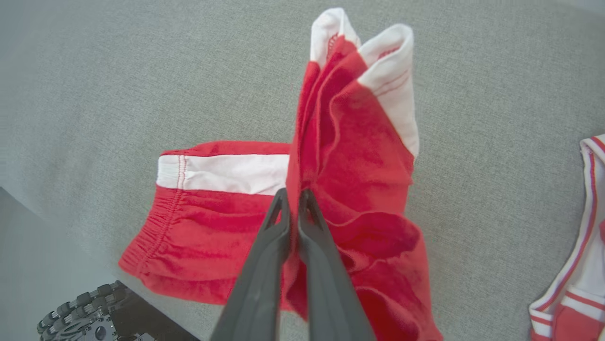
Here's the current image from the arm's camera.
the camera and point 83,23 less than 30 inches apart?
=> yep
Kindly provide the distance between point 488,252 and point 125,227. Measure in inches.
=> 12.7 inches
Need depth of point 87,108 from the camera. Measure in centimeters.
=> 25.8 centimeters
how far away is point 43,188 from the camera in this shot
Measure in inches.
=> 10.3 inches
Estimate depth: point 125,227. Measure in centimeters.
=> 22.7 centimeters
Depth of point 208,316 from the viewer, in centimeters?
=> 20.4 centimeters
